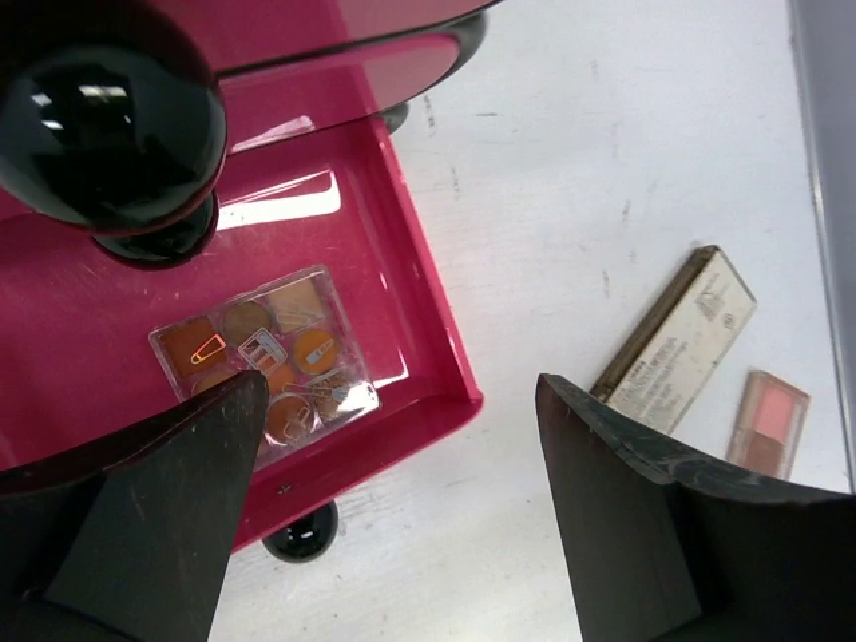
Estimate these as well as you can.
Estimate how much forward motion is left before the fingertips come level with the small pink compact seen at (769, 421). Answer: 0.082 meters
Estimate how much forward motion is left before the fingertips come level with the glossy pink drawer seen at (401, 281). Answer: 0.074 meters
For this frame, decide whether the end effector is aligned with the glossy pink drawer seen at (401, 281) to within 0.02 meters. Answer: No
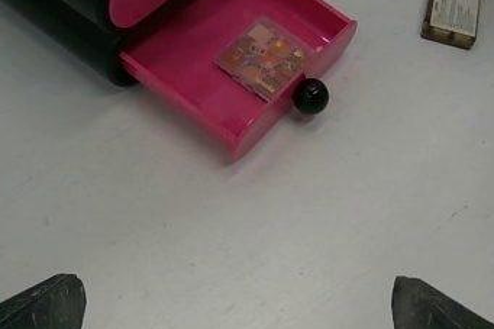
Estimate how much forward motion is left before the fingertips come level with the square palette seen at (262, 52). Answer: 0.357 meters
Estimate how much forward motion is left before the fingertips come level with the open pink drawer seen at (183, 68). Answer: 0.339 meters
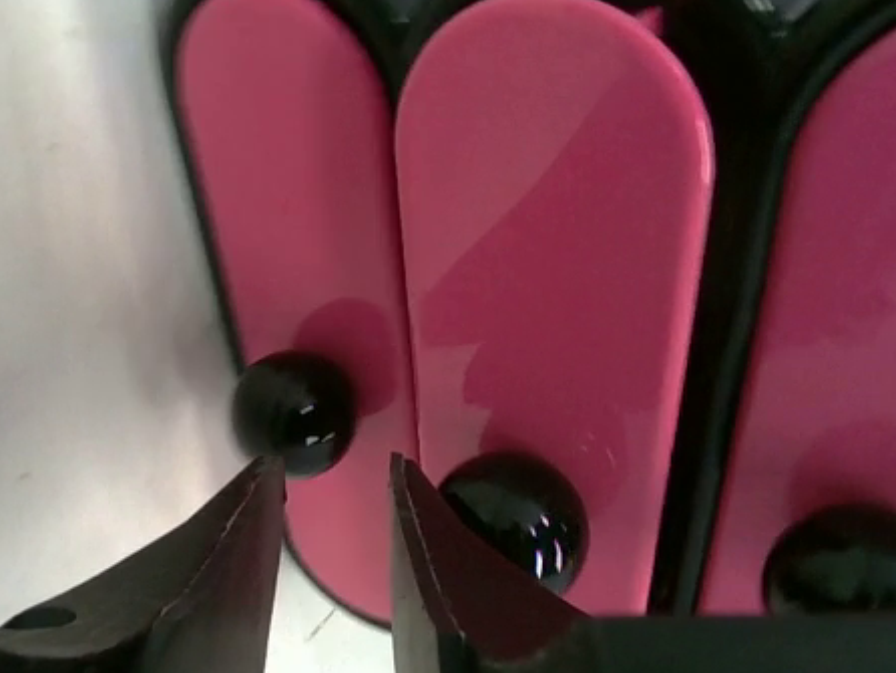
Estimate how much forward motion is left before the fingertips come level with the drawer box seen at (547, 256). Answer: 0.021 meters
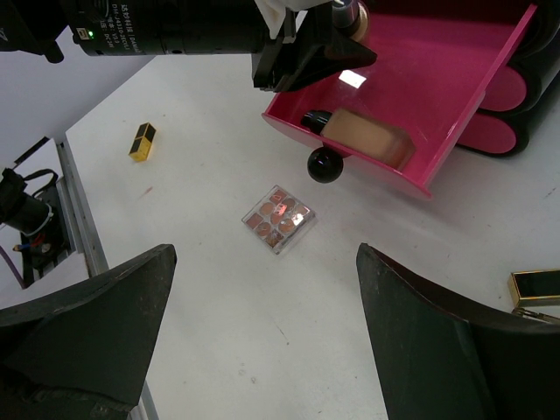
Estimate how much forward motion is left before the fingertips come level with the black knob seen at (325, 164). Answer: 0.130 meters
